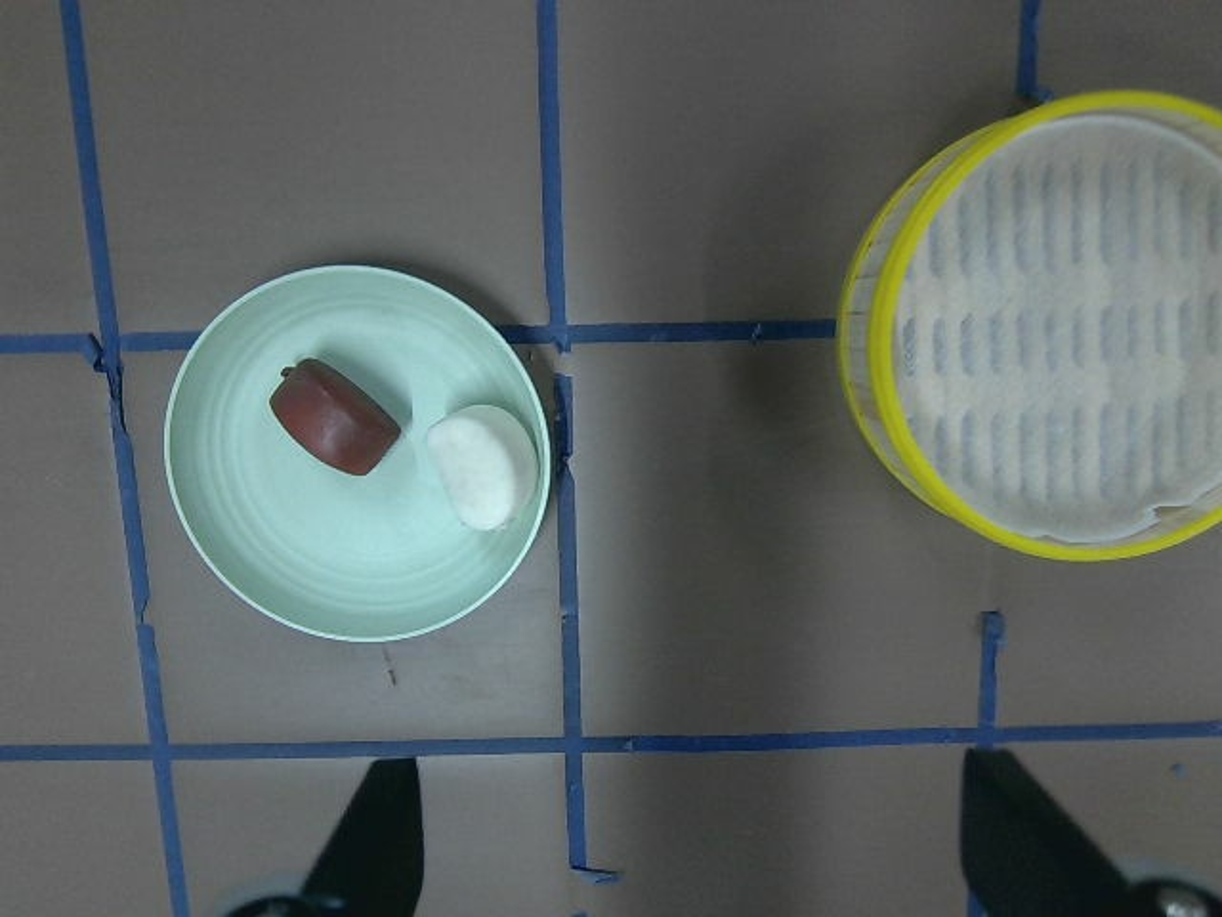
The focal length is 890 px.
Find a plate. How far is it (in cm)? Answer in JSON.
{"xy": [340, 554], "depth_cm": 48.9}
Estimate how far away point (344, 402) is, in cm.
43.8
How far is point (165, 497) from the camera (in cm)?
49.0
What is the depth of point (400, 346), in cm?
46.9
